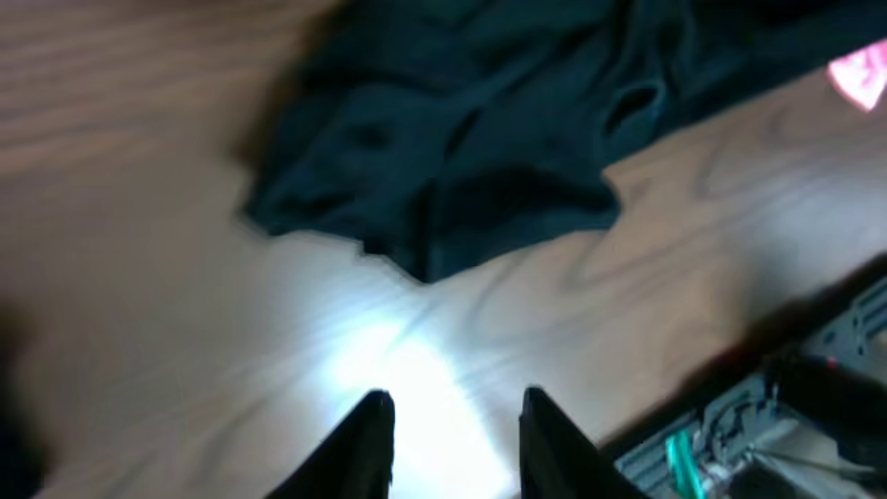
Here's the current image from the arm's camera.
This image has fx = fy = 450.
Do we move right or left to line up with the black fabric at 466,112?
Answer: Right.
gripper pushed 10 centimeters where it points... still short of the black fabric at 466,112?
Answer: Yes.
